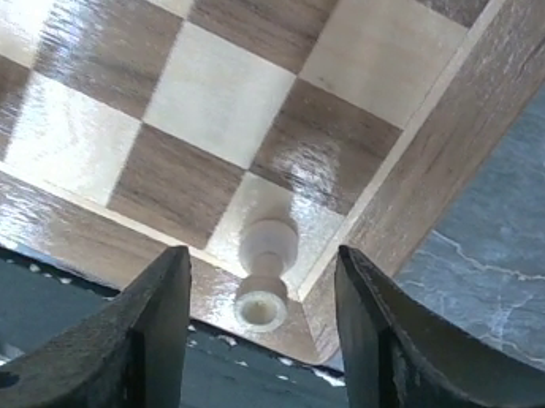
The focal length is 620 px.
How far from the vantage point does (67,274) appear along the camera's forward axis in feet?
0.72

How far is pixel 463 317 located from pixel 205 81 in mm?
128

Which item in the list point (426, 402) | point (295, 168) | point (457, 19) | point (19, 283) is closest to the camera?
point (426, 402)

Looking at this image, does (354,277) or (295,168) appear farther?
(295,168)

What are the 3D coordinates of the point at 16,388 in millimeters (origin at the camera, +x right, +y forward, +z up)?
(-30, 72, -22)

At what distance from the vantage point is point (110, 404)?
73mm

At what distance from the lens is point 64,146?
16.7 centimetres

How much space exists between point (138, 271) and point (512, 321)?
0.13 meters

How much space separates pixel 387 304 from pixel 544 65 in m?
0.08

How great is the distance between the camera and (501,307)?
0.22 metres

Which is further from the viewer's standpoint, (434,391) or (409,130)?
(409,130)

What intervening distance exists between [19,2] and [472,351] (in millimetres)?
129

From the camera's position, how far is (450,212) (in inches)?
7.85

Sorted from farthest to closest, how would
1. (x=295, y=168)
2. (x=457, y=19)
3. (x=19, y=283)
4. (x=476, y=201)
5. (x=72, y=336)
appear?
(x=19, y=283)
(x=476, y=201)
(x=295, y=168)
(x=457, y=19)
(x=72, y=336)

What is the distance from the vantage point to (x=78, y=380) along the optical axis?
76 mm

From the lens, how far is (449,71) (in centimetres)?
15.0

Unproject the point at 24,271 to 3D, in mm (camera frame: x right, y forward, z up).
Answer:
(-88, 220, -24)

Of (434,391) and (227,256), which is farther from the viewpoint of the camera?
(227,256)

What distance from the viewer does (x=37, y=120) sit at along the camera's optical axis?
16.4cm

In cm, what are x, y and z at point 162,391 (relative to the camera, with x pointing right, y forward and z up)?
(-1.9, 10.8, -3.2)

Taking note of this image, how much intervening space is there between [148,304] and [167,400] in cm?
2.0

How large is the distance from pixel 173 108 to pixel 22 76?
40 mm

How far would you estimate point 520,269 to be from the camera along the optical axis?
20.9 centimetres
